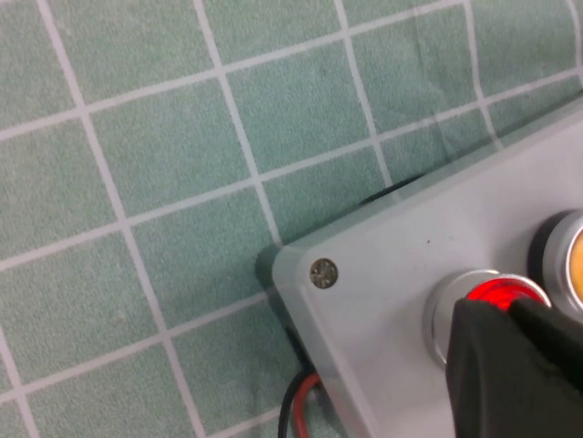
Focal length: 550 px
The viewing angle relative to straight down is 12 degrees.
